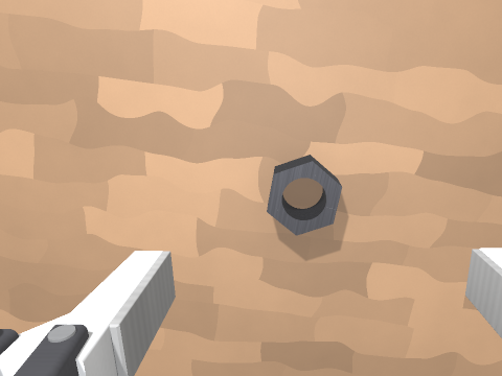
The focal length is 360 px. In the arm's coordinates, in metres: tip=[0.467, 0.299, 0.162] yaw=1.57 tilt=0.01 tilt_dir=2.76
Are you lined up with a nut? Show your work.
Nut: pixel (310, 214)
Where the gripper would land: (303, 182)
Offset right in the picture ~ 0.003 m
Offset up in the picture ~ -0.016 m
Picture right, in the arm's axes = (cos(yaw), sin(yaw)) = (cos(1.57), sin(1.57)) = (0.001, 1.000)
Picture up, in the arm's axes = (-sin(yaw), cos(yaw)) = (-1.000, 0.001)
Move = offset right * picture right + offset up * picture up = 0.003 * (0.001, 1.000) + (-0.016) * (-1.000, 0.001) = (0.016, 0.003) m
New position = tip + move = (0.467, 0.299) + (0.016, 0.003) = (0.483, 0.302) m
Length of the move = sqrt(0.016**2 + 0.003**2) = 0.016 m
Lined up (within 0.02 m)? 0.016 < 0.02, so yes
